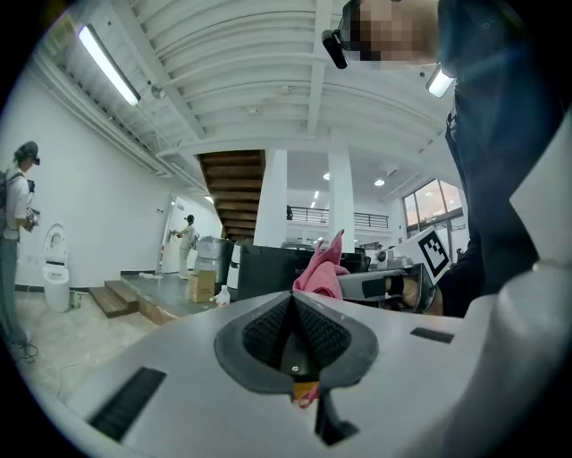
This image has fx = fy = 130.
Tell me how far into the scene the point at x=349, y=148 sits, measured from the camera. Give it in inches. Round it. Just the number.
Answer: 63
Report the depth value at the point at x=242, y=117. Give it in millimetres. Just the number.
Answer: 1516
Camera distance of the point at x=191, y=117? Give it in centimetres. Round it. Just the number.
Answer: 134
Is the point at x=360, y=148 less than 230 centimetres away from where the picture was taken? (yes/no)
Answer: Yes
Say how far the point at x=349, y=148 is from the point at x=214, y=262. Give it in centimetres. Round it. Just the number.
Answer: 292
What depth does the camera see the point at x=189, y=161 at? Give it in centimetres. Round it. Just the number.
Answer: 206
